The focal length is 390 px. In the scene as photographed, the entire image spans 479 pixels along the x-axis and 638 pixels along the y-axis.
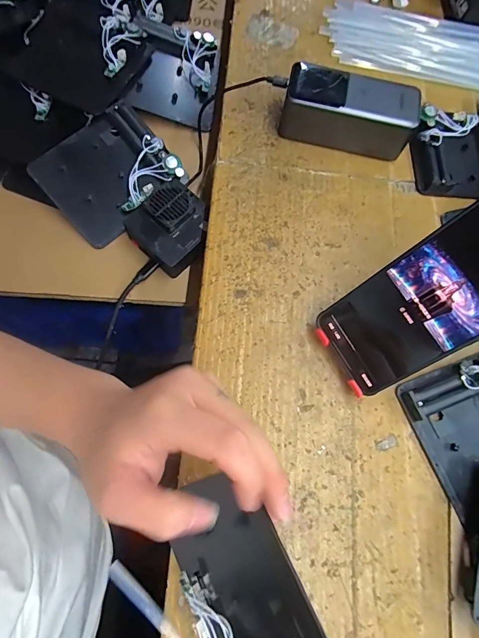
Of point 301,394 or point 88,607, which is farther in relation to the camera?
point 88,607

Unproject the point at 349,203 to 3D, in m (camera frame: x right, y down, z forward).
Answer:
(0.111, -0.117, 0.390)

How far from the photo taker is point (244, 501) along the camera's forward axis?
189 mm

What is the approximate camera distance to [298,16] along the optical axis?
0.468 metres

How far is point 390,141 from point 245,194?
0.155m

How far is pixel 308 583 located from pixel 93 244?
0.367m

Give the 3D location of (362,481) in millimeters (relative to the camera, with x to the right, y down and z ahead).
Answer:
(97, 129, 305)

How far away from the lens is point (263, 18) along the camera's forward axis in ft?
1.528

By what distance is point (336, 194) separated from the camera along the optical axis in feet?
1.285

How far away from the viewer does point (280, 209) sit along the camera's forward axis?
38.2 centimetres

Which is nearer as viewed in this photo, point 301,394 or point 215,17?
point 301,394

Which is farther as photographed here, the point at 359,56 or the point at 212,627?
the point at 359,56

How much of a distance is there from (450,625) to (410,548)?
0.054 m

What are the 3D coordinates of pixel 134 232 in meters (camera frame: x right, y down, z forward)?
(-0.107, -0.089, 0.394)

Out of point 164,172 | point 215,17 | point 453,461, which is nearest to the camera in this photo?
point 453,461

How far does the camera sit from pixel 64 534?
35.3 cm

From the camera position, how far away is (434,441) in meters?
0.314

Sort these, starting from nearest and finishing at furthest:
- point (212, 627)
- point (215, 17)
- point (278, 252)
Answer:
point (212, 627) → point (278, 252) → point (215, 17)

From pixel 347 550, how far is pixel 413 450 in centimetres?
9.4

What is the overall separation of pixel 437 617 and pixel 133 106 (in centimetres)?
55.2

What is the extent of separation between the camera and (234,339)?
0.337m

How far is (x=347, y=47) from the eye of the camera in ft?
1.497

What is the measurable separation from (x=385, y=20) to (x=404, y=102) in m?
0.174
